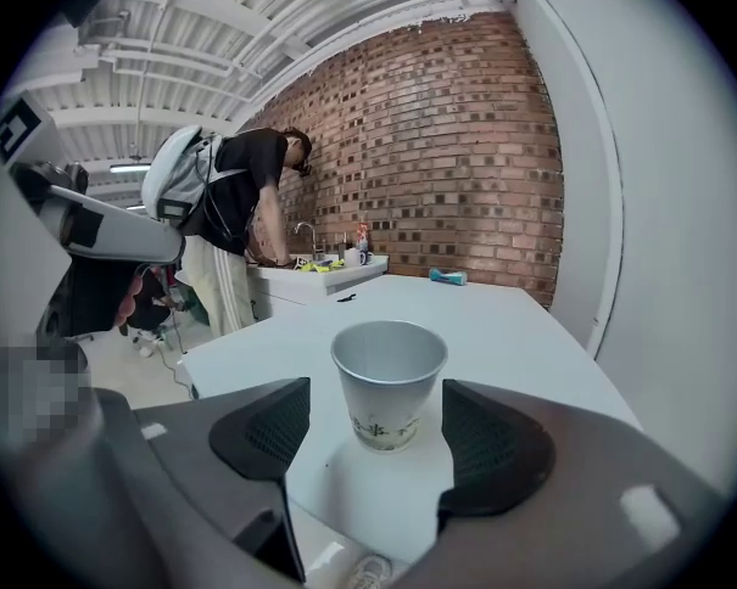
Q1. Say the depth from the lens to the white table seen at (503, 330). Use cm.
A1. 30.4 cm from the camera.

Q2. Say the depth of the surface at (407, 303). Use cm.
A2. 46.3 cm from the camera.

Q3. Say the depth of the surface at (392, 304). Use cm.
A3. 45.8 cm from the camera.

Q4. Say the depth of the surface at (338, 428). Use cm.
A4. 14.1 cm from the camera.

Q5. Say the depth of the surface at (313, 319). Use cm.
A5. 36.9 cm from the camera.

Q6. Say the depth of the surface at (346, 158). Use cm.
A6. 97.8 cm from the camera.

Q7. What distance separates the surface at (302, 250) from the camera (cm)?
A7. It's roughly 135.1 cm from the lens.

